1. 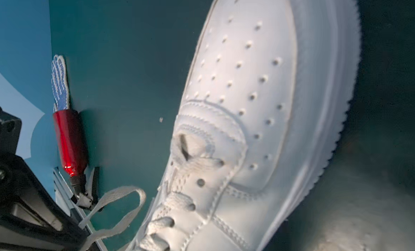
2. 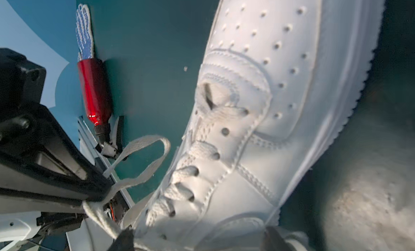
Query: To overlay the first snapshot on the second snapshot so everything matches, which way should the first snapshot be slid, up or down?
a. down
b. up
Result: b.
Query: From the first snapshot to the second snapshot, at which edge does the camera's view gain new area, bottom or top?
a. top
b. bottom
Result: b.
